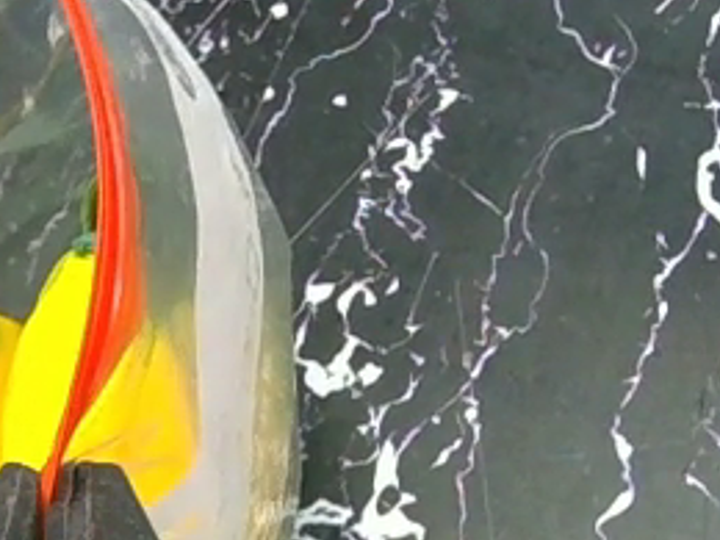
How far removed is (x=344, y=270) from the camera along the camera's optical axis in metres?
0.406

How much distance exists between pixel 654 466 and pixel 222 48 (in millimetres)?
215

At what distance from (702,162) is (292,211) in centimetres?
12.9

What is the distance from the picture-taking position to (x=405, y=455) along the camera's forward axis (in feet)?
1.231

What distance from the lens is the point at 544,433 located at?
14.62 inches

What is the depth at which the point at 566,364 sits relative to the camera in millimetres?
380

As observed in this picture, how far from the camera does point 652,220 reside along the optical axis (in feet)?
1.296

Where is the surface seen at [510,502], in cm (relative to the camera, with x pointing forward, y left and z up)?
(36.4, -4.3, -6.9)

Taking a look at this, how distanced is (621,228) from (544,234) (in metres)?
0.023

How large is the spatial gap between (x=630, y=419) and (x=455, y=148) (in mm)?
108

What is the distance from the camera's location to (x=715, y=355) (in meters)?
0.373

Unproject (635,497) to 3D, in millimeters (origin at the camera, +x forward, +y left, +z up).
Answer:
(359, -76, -65)

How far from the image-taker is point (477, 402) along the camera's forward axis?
14.91 inches

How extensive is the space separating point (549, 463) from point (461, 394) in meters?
0.034

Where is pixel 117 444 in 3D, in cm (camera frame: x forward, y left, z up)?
(11.1, 2.3, -1.6)

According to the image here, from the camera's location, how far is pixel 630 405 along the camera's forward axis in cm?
37.1

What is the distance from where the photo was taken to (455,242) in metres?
0.403
